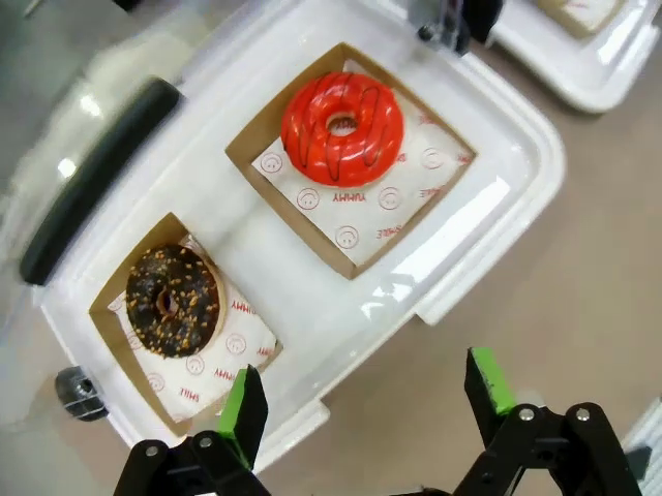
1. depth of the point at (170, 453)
The camera is 3.5 inches from the point at (170, 453).
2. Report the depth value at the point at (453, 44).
The depth is 9.9 inches.
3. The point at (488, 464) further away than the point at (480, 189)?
no
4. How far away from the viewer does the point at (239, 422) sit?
Its depth is about 4.2 inches.
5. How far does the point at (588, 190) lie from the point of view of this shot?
Roughly 10.4 inches from the viewpoint.
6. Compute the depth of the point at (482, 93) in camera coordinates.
That's 10.3 inches.
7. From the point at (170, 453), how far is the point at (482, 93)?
The distance is about 11.8 inches.
